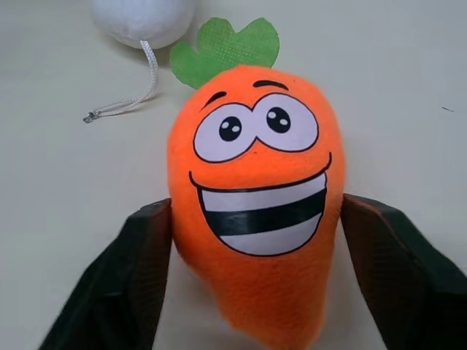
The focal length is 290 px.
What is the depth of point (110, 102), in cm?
15.3
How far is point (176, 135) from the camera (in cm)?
10.0
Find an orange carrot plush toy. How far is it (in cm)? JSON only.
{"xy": [257, 154], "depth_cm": 8.6}
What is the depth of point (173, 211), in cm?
9.4
